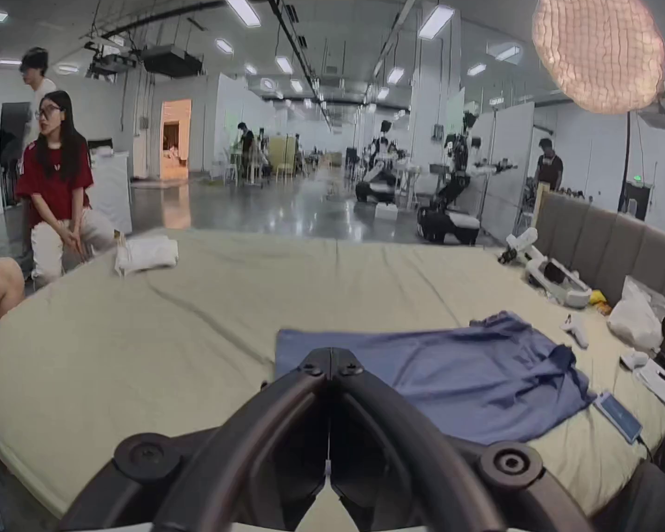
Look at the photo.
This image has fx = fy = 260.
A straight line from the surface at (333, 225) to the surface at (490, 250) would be 220.3 centimeters long.
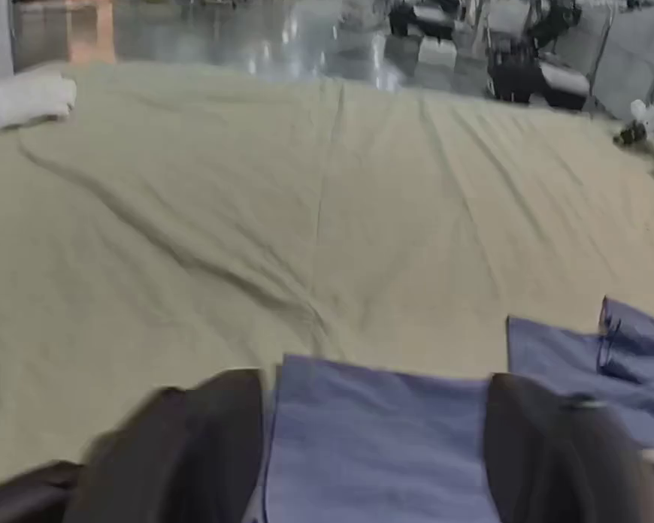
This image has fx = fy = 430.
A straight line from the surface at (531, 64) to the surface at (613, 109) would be 101.1 centimeters long.
